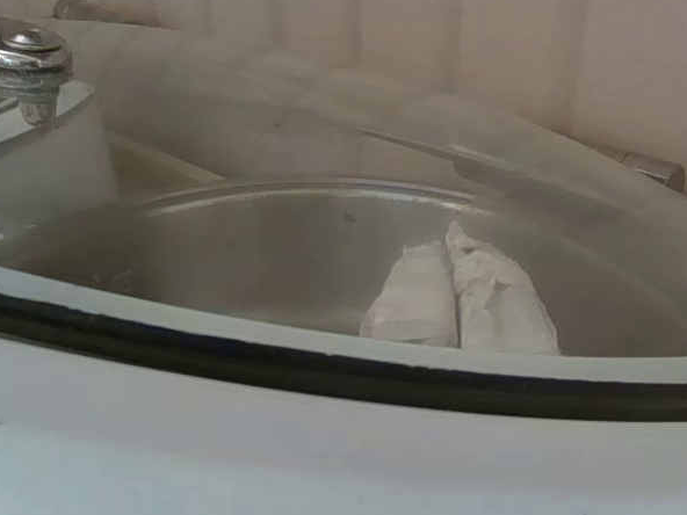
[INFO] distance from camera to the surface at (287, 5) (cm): 52
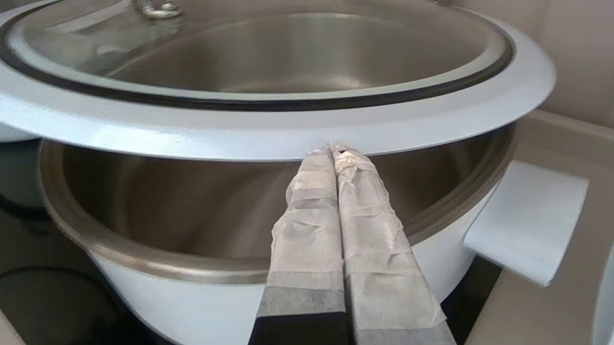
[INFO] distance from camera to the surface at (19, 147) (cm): 47
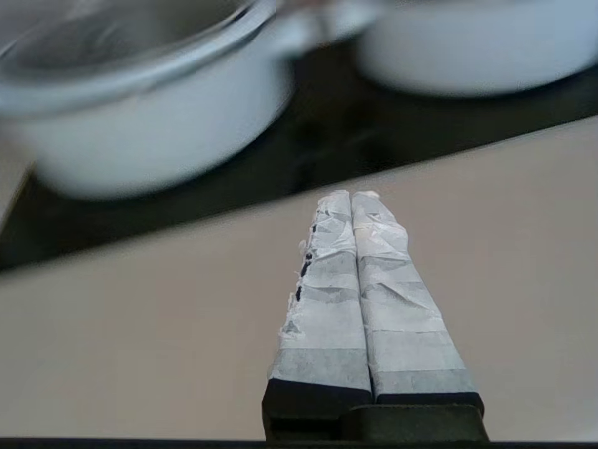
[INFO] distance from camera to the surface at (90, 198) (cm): 46
